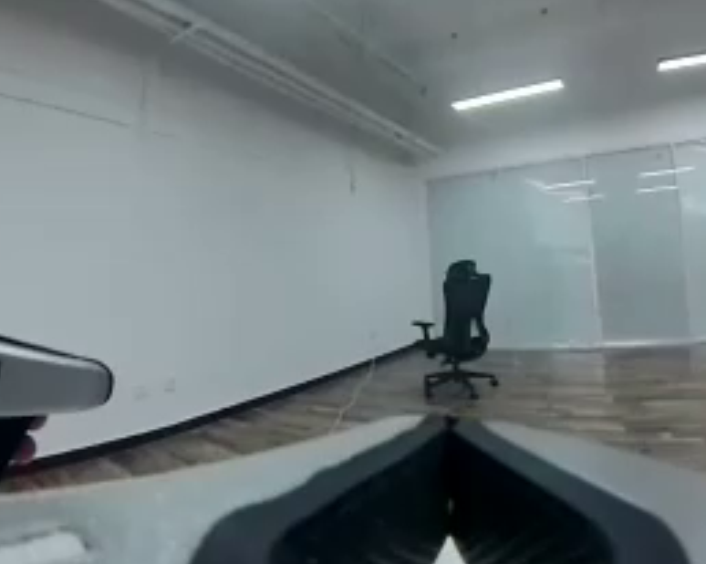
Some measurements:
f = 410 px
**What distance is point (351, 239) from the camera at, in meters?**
around 4.316 m

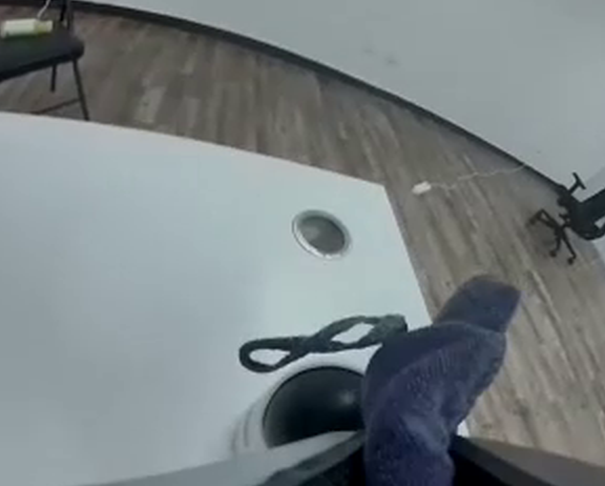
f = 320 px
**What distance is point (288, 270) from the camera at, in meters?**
around 0.296 m

